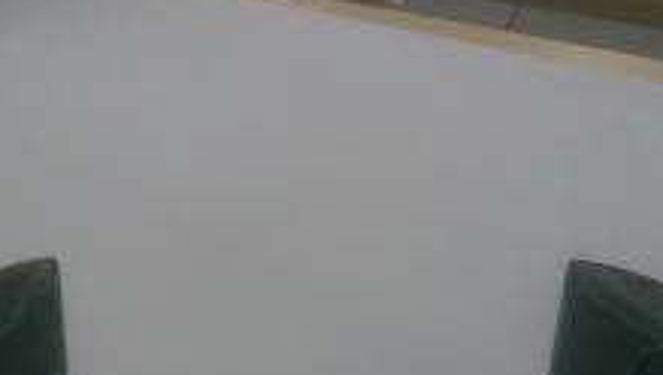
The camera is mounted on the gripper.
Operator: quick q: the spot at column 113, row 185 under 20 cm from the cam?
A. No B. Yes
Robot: A.
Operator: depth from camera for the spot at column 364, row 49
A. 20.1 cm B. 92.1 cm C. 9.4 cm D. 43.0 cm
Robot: D.
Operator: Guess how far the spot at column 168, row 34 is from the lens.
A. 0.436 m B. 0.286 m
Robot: A.
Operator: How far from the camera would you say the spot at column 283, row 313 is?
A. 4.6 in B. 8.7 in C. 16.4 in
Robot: B.
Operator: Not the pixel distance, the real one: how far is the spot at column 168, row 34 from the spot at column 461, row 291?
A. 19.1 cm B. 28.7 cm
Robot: B.
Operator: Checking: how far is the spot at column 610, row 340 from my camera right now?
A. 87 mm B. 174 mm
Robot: A.
